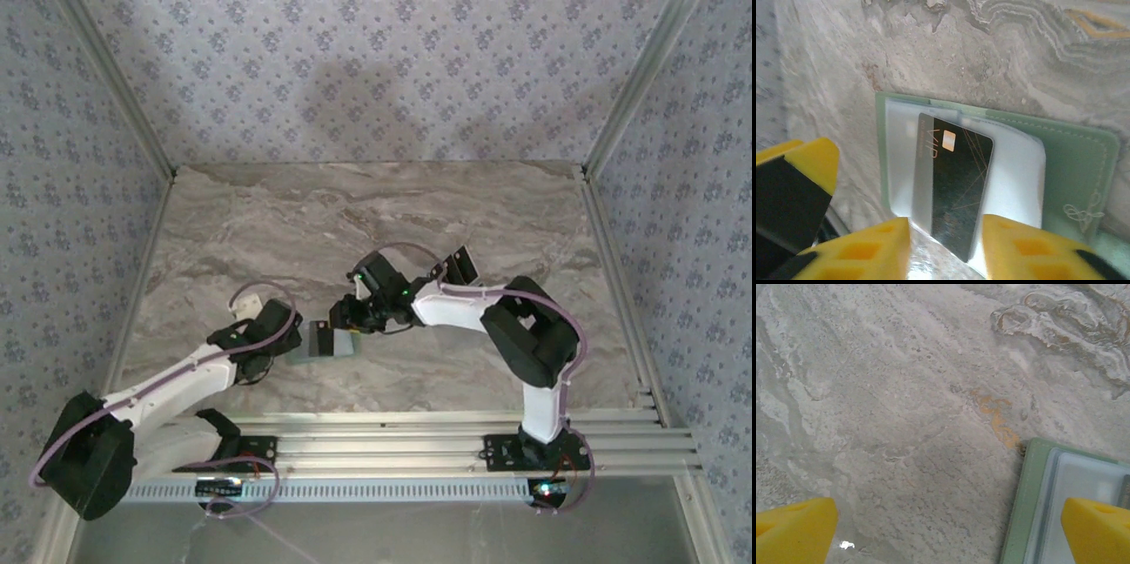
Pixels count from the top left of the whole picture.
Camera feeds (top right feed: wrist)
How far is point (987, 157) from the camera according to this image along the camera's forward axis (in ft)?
0.403

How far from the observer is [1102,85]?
0.280 feet

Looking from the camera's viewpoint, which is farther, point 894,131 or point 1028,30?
point 894,131

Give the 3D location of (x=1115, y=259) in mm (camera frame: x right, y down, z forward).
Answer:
(70, 48, 92)

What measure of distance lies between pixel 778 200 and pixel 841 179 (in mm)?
182

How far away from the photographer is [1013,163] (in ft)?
0.371

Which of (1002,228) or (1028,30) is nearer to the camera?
(1002,228)

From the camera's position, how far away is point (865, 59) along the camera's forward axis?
202 millimetres

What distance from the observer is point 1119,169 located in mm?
86

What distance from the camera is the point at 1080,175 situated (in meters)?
0.096

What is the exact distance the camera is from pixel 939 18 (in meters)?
0.135

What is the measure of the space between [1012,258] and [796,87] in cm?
42.1

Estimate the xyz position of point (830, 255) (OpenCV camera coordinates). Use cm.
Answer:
(-3.2, 3.2, 6.3)

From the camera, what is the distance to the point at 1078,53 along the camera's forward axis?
0.089 metres

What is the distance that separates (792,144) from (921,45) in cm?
16.7

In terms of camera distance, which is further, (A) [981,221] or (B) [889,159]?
(B) [889,159]

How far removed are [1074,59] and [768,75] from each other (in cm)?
54.8
